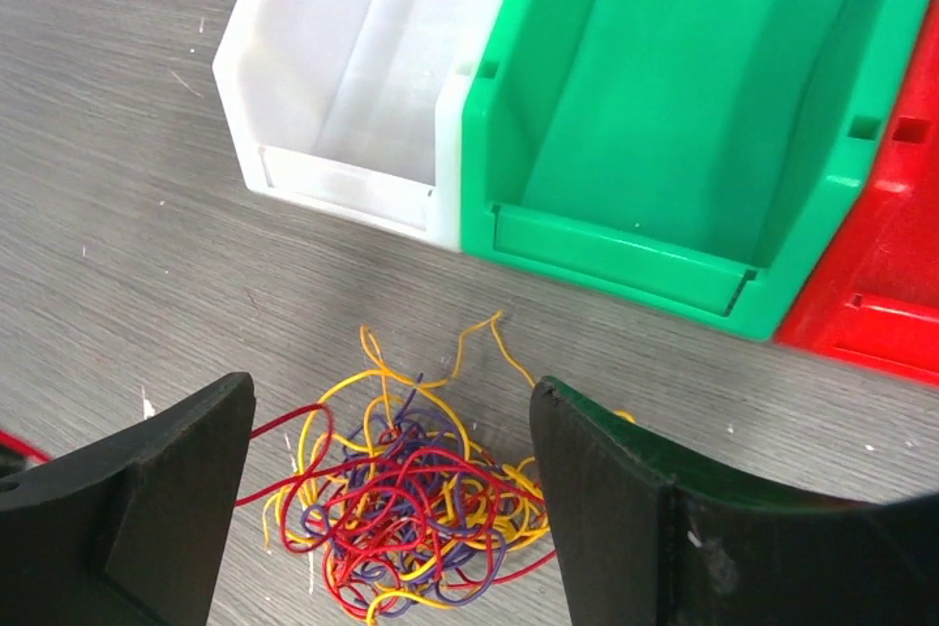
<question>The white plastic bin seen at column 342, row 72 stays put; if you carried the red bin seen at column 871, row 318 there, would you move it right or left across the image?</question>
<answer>left</answer>
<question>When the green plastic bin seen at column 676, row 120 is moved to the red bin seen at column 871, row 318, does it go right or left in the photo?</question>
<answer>right</answer>
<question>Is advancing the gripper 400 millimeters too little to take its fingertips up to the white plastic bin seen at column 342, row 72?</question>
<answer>nope</answer>
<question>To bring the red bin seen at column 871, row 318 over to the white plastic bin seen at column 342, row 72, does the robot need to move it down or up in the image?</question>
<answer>up</answer>
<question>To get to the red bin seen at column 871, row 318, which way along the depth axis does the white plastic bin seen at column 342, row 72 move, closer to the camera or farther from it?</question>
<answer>closer</answer>
